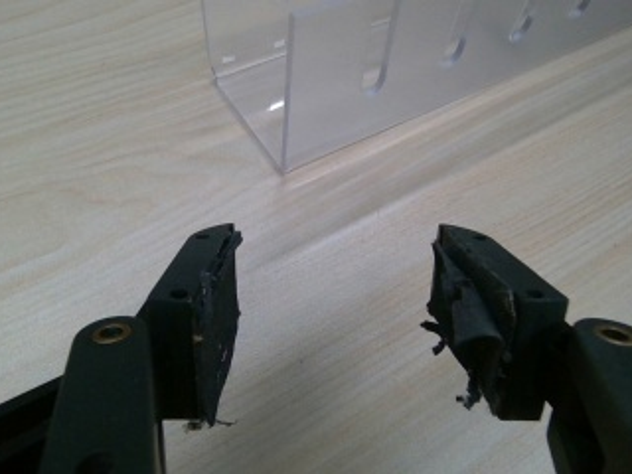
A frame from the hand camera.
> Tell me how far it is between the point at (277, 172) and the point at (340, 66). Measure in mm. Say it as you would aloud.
fifty millimetres
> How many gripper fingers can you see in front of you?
There are two gripper fingers.
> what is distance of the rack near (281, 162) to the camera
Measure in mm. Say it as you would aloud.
one hundred seventy-three millimetres
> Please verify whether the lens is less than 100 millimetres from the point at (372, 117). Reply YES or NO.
NO
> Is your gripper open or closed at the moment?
It is open.
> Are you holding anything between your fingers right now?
No, nothing is held.
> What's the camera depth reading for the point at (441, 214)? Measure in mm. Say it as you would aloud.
one hundred seventy-two millimetres
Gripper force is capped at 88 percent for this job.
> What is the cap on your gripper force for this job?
The gripper force is capped at 88 percent.
